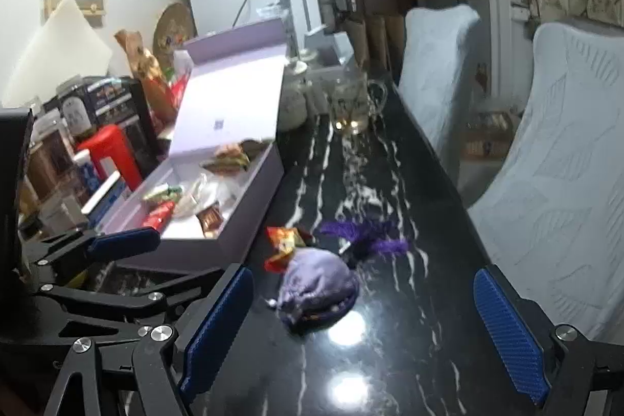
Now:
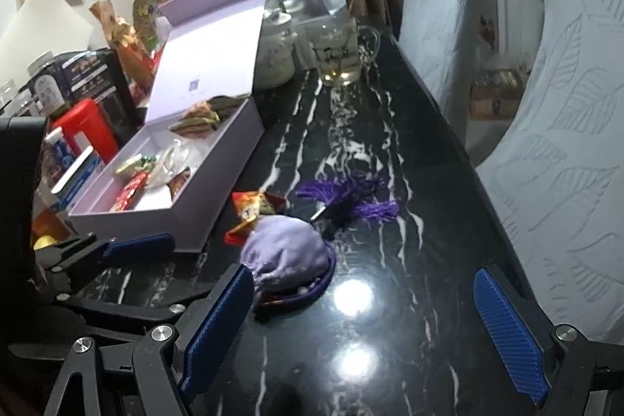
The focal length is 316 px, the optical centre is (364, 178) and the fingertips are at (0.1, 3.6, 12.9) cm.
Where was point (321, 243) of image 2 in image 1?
[348, 271]
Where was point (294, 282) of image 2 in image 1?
[328, 302]
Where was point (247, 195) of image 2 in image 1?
[282, 231]
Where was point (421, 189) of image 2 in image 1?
[425, 230]
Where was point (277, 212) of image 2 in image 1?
[308, 245]
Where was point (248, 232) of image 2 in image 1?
[287, 262]
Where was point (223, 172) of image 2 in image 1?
[254, 209]
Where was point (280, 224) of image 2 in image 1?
[315, 255]
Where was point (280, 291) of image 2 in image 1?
[317, 308]
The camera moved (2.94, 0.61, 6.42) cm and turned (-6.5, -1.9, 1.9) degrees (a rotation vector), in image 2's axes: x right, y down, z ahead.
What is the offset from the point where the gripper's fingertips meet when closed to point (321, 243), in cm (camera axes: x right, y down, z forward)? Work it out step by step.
Same point in image 1: (348, 271)
Lens distortion: small
Without the rotation = (348, 271) rotated by (6.5, 1.9, -1.9) degrees = (361, 233)
Shift in x = 361 − 321 = 40 px
Pixels from centre = 361 − 364 = -3 px
Depth = (focal length × move right − pixels from centre × move ahead) / shift = (316 × 2.94 − (-3) × 6.42) / 40 = (929.04 − (-19.26)) / 40 = 948.3 / 40 = 23.7 cm
Right of the camera = (x − centre x) × depth / focal length = (321 − 364) × 23.7 / 316 = -3.2 cm
Down from the camera = (y − centre y) × depth / focal length = (243 − 178) × 23.7 / 316 = 4.9 cm
From the fingertips = (right, down, depth) − fingertips = (-3.2, 4.9, 23.7) − (0.1, 3.6, 12.9) = (-3.3, 1.3, 10.8) cm
Between the fingers? no
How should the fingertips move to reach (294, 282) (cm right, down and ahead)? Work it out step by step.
Same point in image 1: (328, 302)
Lens distortion: small
Without the rotation = (328, 302) rotated by (6.5, 1.9, -1.9) degrees = (343, 263)
Shift in x = 343 − 294 = 49 px
Pixels from centre = 343 − 364 = -21 px
Depth = (focal length × move right − pixels from centre × move ahead) / shift = (316 × 2.94 − (-21) × 6.42) / 49 = (929.04 − (-134.82)) / 49 = 1063.86 / 49 = 21.7 cm
Right of the camera ≈ -5.1 cm
Down from the camera ≈ 7.5 cm
From the fingertips = (right, down, depth) − fingertips = (-5.1, 7.5, 21.7) − (0.1, 3.6, 12.9) = (-5.2, 3.9, 8.8) cm
Between the fingers? no
